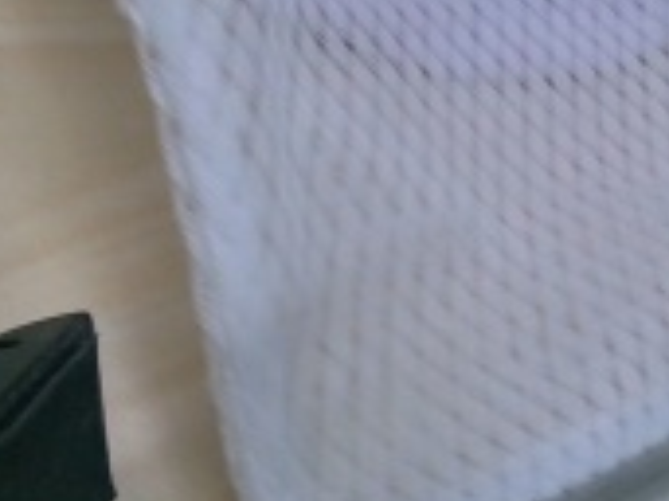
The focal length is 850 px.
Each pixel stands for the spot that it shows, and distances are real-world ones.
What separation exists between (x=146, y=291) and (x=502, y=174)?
8.6 centimetres

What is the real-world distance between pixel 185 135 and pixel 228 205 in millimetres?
14

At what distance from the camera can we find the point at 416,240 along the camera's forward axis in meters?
0.168

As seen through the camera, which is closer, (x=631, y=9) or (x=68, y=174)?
(x=68, y=174)

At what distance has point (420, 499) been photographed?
138 millimetres

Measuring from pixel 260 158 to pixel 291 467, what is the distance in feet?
0.186

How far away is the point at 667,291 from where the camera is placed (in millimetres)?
200

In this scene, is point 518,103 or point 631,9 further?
point 631,9

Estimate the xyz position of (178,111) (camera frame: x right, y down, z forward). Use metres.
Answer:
(-0.027, -0.024, 0.151)

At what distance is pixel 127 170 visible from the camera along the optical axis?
0.525 ft

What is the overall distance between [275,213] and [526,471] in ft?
0.217

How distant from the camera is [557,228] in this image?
0.190m

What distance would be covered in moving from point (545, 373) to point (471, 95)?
70 millimetres

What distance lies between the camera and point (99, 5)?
176mm

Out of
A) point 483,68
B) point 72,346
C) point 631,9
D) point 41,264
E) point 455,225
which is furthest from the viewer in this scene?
point 631,9

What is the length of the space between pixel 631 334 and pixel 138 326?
4.21 inches

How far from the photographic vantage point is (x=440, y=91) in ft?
0.647

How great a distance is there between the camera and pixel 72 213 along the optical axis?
5.94 inches

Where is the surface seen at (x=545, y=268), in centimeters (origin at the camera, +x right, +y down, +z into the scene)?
(4.6, 0.4, 18.3)

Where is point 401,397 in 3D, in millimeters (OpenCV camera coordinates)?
(12, 26, 149)

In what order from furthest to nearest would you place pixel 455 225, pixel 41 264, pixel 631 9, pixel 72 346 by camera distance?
pixel 631 9 → pixel 455 225 → pixel 41 264 → pixel 72 346

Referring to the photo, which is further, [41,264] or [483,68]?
[483,68]

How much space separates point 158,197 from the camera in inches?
6.30
